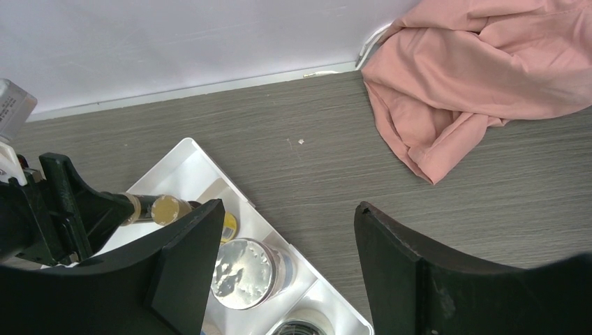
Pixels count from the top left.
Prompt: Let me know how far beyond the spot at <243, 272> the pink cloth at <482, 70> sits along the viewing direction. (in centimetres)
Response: 8.1 cm.

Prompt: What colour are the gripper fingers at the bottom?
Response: The gripper fingers are black.

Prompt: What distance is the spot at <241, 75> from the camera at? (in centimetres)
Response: 50.0 cm.

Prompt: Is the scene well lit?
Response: Yes, fairly evenly lit.

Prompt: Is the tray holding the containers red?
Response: No, it's white.

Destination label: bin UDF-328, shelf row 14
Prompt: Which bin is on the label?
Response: The label says bin UDF-328.

